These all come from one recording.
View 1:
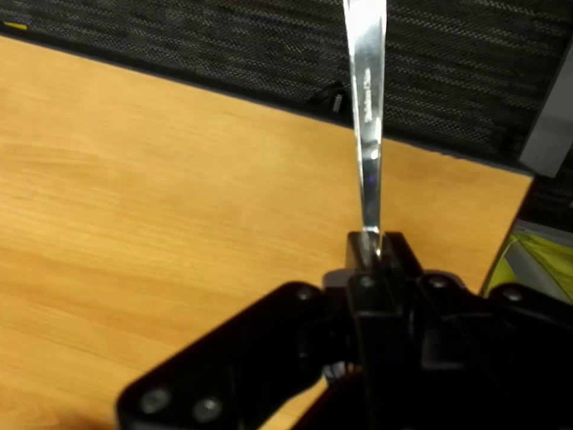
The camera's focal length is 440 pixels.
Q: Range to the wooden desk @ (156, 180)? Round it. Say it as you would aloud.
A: Twenty-three centimetres.
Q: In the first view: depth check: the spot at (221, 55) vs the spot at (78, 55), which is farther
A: The spot at (221, 55).
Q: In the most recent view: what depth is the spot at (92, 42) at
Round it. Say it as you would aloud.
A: Ninety-six centimetres.
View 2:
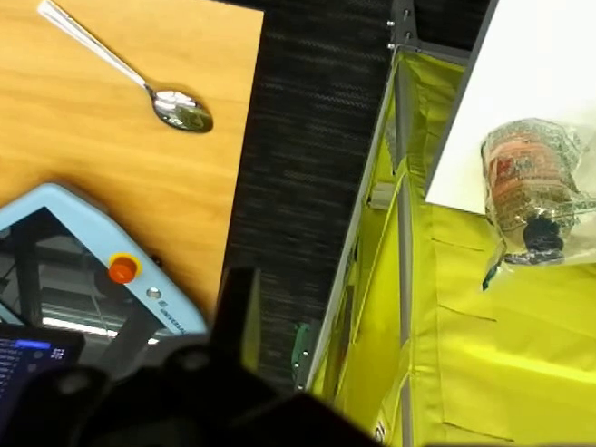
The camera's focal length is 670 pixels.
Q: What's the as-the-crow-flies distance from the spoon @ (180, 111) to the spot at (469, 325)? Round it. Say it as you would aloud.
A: Thirty-five centimetres.
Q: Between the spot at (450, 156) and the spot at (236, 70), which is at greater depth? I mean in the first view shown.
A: The spot at (236, 70).
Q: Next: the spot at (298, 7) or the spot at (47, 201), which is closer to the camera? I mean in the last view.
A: The spot at (47, 201).
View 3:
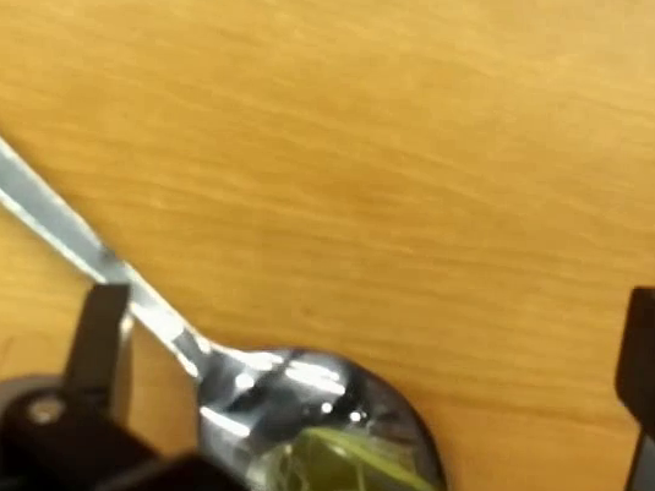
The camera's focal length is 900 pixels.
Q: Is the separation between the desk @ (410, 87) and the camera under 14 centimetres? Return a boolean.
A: False
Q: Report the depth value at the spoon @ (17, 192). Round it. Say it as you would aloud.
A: Eighteen centimetres.
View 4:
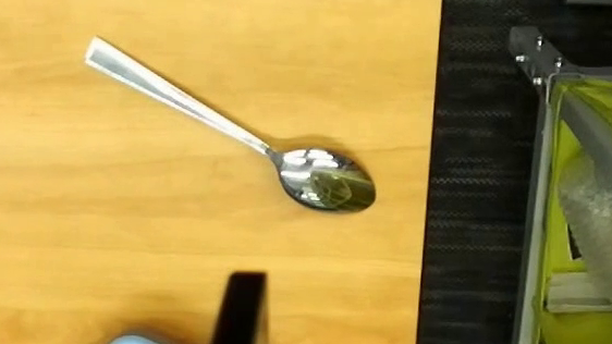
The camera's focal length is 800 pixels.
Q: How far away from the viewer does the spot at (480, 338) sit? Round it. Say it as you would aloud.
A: One hundred forty centimetres.
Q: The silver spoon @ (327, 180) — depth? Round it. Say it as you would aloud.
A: Fifty-one centimetres.
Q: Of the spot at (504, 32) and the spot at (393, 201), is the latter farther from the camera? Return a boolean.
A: False
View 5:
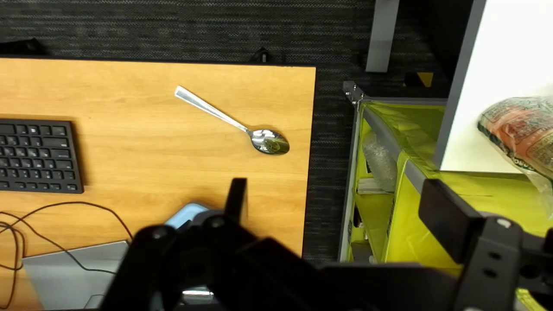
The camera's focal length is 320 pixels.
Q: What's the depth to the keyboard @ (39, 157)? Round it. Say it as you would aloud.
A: Fifty-two centimetres.
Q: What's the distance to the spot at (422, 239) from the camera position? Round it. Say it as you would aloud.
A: Sixty-five centimetres.
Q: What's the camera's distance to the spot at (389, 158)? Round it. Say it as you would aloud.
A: Eighty-four centimetres.
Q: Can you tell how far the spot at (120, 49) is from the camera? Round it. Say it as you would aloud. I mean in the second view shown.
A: Sixty-five centimetres.
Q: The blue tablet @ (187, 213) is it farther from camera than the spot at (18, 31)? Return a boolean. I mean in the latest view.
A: False
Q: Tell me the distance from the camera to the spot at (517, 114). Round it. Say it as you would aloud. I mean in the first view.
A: Eighty-seven centimetres.
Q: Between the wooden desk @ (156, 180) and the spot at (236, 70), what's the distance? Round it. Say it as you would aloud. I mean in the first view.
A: Seventy-six centimetres.
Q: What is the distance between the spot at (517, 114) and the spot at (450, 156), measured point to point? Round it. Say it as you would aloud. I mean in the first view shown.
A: Seventy-nine centimetres.
